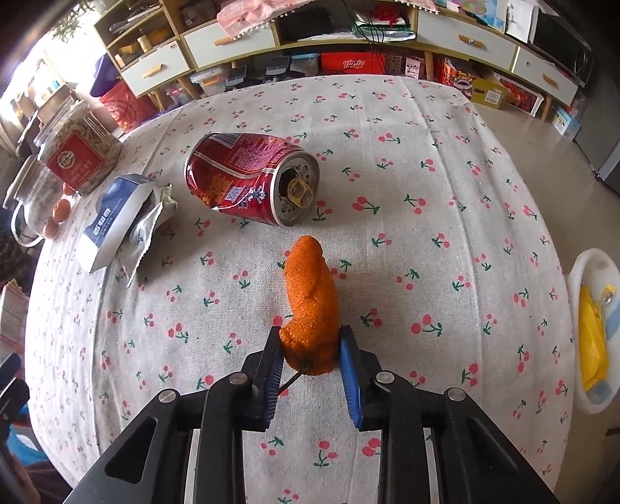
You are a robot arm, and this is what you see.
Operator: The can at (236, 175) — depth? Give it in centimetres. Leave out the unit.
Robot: 14.3
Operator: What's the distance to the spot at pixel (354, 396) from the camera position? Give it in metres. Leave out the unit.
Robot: 0.072
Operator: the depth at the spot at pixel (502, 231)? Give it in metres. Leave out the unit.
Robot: 0.134
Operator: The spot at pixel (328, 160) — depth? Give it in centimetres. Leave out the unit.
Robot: 17.2
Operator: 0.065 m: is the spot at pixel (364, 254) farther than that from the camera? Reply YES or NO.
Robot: YES
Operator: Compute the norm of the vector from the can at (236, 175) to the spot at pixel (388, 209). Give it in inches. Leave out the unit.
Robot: 4.1
